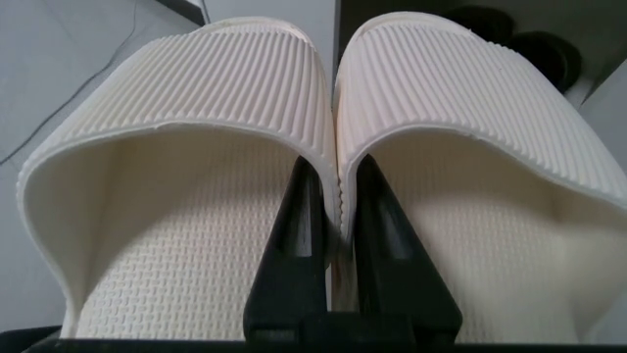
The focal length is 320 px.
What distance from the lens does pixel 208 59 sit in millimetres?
124

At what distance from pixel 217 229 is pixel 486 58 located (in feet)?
0.421

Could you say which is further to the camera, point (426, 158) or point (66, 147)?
point (426, 158)

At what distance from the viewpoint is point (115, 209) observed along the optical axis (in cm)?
13.1

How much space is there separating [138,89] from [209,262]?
0.068 metres

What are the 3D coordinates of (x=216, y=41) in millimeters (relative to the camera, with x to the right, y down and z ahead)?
(-41, -58, 137)

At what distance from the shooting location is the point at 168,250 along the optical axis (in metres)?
0.126

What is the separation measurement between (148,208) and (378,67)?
110mm

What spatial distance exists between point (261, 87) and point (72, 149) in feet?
0.200

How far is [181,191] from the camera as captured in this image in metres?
0.137

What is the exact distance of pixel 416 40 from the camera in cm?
13.6

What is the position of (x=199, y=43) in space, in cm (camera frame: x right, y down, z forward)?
(-4.7, -5.6, 13.6)

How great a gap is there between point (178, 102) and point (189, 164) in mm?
43

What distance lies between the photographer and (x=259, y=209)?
0.136 metres

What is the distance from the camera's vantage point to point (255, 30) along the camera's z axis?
15.1 centimetres

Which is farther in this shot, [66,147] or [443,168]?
[443,168]

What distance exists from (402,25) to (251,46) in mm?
71

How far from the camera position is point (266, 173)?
5.58 inches

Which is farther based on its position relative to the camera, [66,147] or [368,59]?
[368,59]

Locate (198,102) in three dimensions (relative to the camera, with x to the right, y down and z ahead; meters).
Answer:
(-0.036, -0.023, 0.102)

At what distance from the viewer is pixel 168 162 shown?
139 mm
